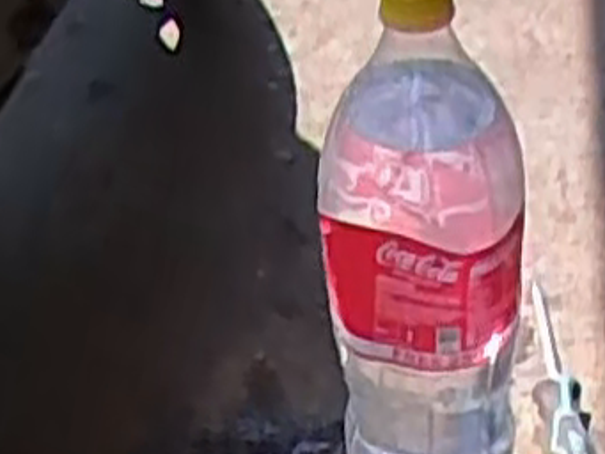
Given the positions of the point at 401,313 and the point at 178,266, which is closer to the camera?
the point at 401,313

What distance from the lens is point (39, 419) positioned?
83.8 centimetres

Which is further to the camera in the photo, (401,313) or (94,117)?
(94,117)

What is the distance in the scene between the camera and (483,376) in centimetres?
67.1

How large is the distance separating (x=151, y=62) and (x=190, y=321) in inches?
10.00

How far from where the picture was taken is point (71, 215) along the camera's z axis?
3.050 ft

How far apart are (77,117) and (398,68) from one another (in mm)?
465

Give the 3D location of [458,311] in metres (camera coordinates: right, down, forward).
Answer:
(0.072, 0.039, 0.590)

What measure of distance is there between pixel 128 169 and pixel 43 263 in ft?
0.342

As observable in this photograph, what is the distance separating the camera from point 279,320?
85.4 centimetres

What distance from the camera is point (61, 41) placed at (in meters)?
1.030

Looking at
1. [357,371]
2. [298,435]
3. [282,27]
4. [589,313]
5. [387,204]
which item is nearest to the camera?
[387,204]

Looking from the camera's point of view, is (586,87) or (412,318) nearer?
(412,318)

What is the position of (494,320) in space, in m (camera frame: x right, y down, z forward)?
(0.090, 0.044, 0.599)

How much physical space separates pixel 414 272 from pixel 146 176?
0.419 m

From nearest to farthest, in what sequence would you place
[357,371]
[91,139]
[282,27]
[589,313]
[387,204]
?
[387,204], [357,371], [589,313], [91,139], [282,27]

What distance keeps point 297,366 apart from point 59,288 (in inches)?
7.10

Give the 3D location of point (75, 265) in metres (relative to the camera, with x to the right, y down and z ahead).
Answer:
(-0.159, 0.027, 0.910)

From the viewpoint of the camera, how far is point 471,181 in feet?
2.072

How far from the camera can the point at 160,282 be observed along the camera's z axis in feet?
2.963

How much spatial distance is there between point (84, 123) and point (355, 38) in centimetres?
22.9

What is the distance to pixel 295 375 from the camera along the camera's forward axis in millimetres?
832

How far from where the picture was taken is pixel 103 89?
0.992 m
